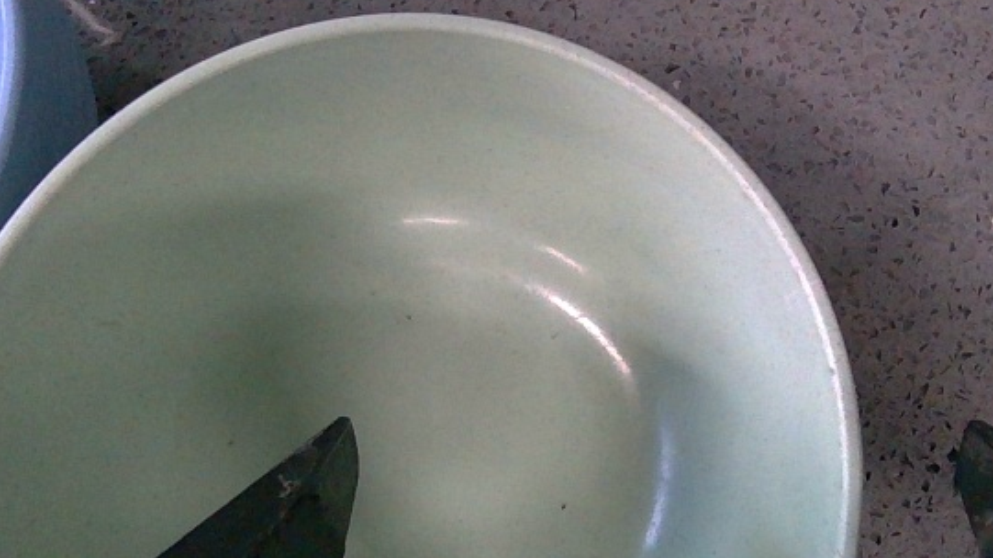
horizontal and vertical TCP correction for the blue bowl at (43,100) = 10 cm to the left; 4 cm up
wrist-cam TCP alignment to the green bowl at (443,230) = 4 cm to the left; 0 cm up
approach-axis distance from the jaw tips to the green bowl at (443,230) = 6 cm
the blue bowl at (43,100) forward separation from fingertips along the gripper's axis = 4 cm
